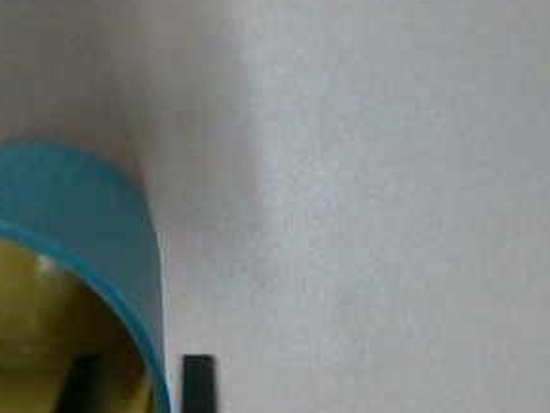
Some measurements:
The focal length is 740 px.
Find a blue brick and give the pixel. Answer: I don't see any blue brick in this image.
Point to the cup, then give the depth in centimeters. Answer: (46, 223), 15.3 centimetres
